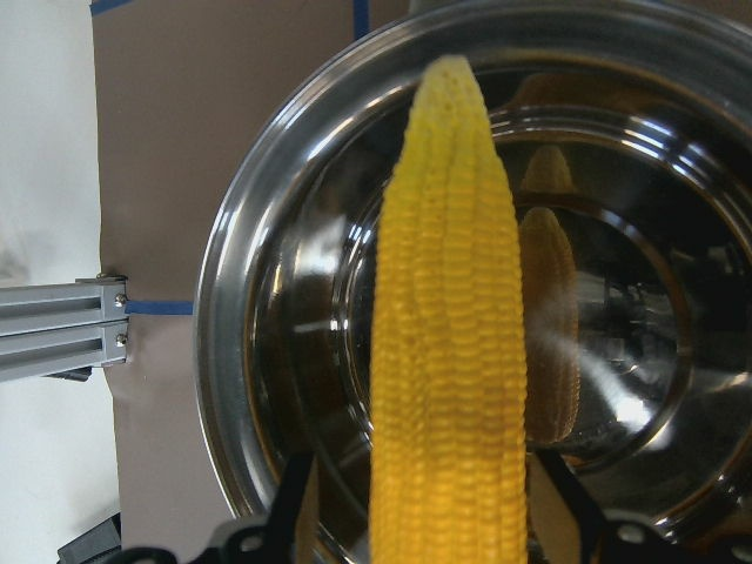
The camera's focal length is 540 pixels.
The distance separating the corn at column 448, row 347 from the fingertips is 4.6 cm.
